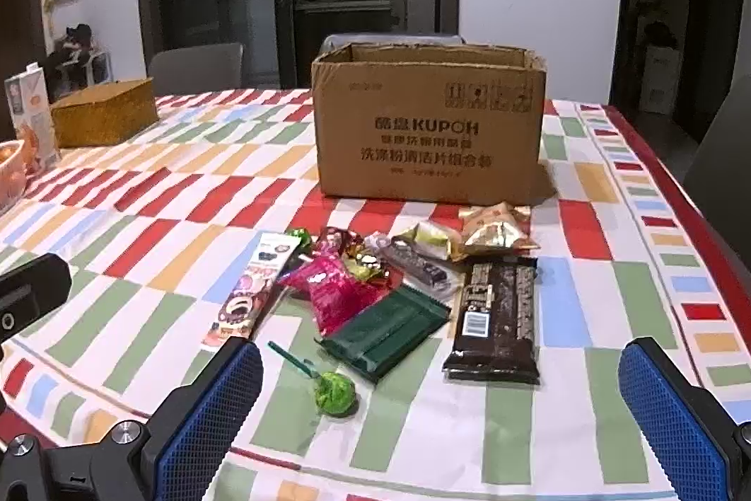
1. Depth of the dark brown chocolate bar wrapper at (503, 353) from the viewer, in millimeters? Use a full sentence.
The dark brown chocolate bar wrapper at (503, 353) lies at roughly 273 mm from the camera.
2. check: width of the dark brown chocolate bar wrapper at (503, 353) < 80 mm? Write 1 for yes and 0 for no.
1
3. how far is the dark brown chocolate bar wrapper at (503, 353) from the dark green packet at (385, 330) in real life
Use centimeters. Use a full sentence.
The dark green packet at (385, 330) and the dark brown chocolate bar wrapper at (503, 353) sit about 8.3 cm from each other.
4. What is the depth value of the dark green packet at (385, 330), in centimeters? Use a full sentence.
The distance between the lens and the dark green packet at (385, 330) is 29.6 cm.
